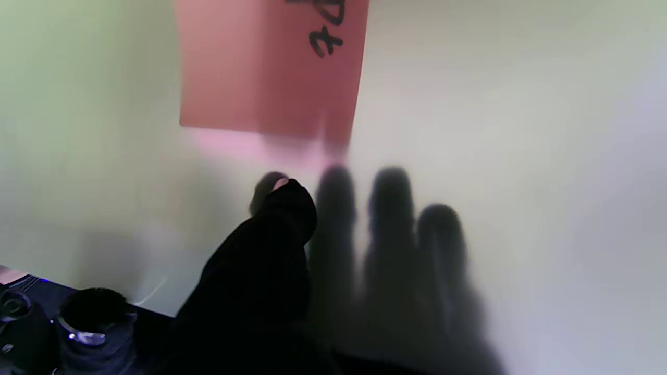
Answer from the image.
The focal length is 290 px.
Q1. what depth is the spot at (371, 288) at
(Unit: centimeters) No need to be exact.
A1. 12 cm

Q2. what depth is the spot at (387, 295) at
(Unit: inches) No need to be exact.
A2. 5 in

